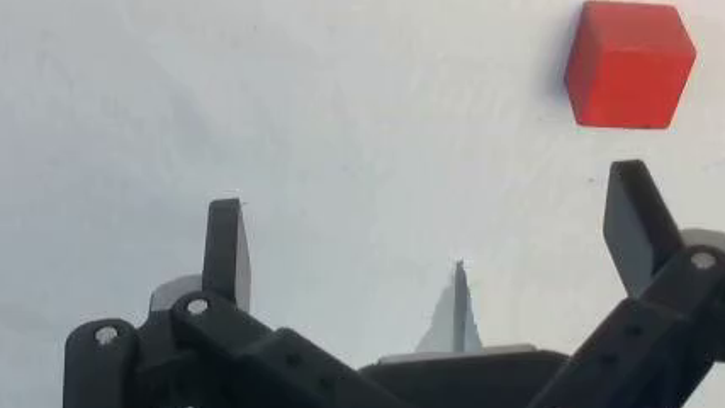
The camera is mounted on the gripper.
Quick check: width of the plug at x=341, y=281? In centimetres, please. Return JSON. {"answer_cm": null}
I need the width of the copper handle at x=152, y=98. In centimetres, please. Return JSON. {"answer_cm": null}
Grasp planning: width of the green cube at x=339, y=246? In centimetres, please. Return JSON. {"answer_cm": null}
